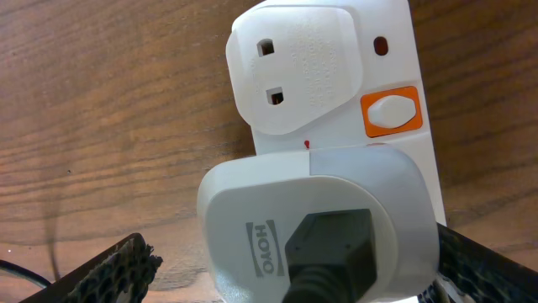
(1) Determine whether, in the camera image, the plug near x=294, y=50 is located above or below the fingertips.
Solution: The plug near x=294, y=50 appears above the fingertips in the camera image.
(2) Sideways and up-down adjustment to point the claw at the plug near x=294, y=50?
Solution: The alignment correction needed for the plug near x=294, y=50 in the gripper frame is 10 millimeters to the right and 63 millimeters up.
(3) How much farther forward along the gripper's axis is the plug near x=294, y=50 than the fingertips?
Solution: The fingertips would draw even with the plug near x=294, y=50 after a forward move of 31 millimeters.
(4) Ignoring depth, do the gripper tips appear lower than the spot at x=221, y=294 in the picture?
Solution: No.
